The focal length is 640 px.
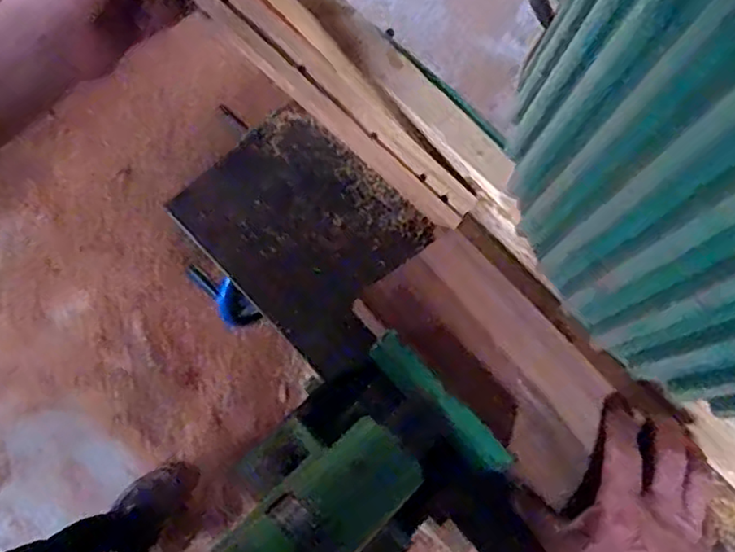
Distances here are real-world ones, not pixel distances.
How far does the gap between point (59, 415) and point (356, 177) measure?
109.0 cm

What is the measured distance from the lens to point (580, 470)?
442mm

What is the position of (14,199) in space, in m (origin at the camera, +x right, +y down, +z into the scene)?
(-0.788, -0.170, 1.389)

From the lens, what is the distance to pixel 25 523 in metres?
1.229

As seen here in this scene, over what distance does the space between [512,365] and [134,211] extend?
1157mm

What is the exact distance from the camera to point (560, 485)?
1.445ft

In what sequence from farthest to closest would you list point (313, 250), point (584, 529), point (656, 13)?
point (313, 250)
point (584, 529)
point (656, 13)

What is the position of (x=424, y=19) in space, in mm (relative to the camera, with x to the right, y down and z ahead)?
(149, -680, 1704)

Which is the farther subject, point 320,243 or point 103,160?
point 103,160

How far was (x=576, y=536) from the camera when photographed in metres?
0.422

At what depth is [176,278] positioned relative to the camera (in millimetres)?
1396

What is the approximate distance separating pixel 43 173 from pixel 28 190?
52 mm

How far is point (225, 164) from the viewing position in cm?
54.8

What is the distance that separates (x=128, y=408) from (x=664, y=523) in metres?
1.154

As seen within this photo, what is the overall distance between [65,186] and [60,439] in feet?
1.808

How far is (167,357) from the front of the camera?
4.457 feet

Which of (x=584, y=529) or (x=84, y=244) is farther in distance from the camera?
(x=84, y=244)

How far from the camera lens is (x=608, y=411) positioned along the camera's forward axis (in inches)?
18.15

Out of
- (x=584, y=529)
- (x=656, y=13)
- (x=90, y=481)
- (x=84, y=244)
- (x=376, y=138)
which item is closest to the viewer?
(x=656, y=13)

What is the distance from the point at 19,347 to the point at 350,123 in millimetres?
1221

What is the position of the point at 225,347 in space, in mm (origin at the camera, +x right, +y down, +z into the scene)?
(-302, 151, 1345)

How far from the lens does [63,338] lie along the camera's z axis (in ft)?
4.574

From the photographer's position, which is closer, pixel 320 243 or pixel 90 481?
pixel 320 243
